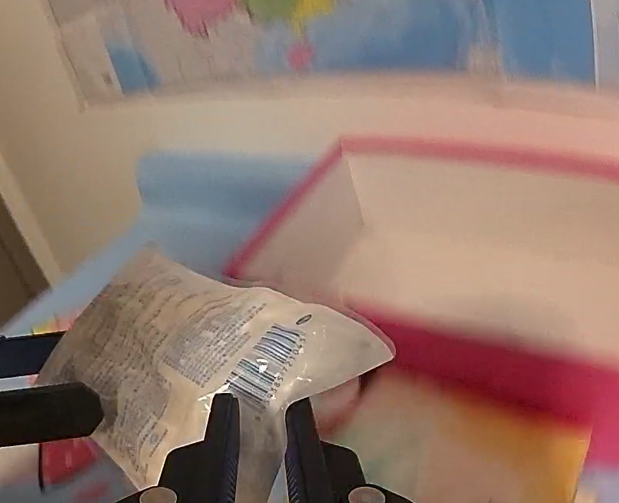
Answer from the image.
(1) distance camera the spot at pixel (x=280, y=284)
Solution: ~349 mm
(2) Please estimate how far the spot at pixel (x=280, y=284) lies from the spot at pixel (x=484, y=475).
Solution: ~206 mm
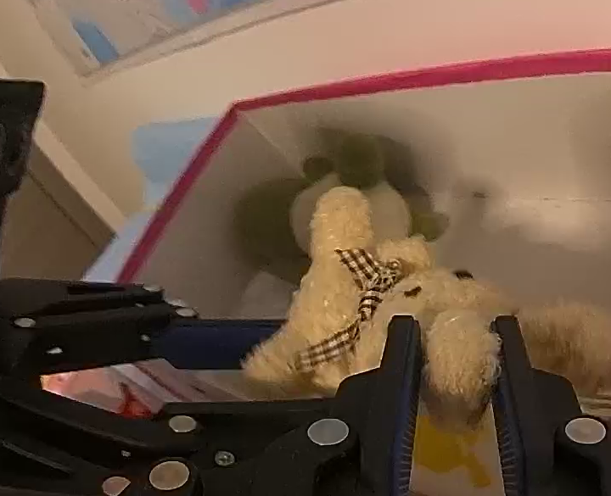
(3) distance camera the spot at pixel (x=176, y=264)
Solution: ~327 mm
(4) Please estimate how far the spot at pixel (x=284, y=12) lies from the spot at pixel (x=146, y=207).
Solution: ~370 mm
